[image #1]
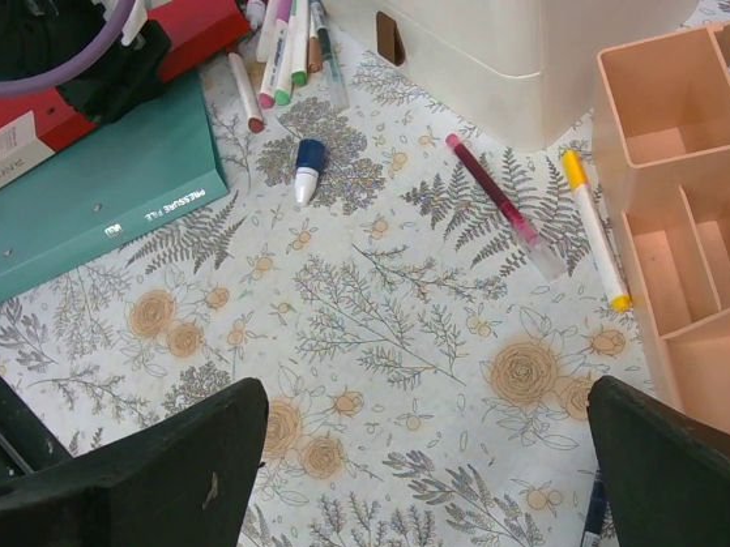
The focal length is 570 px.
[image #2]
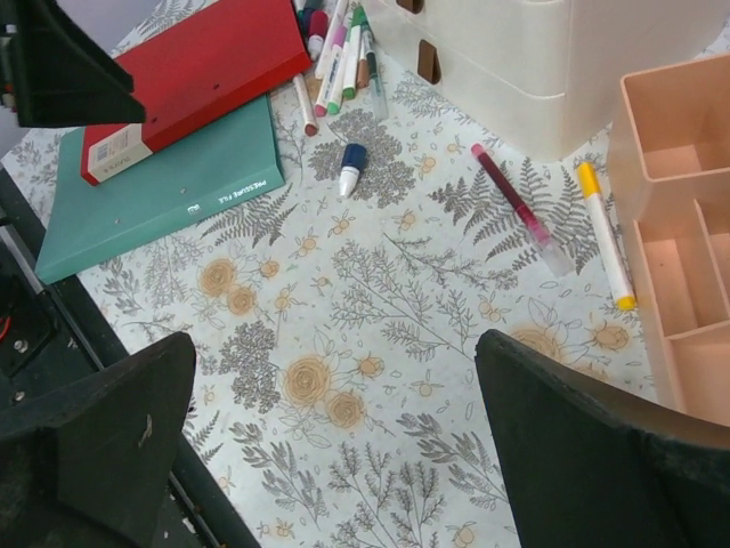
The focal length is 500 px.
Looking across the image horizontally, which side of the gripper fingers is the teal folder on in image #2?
left
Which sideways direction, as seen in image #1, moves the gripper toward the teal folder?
left
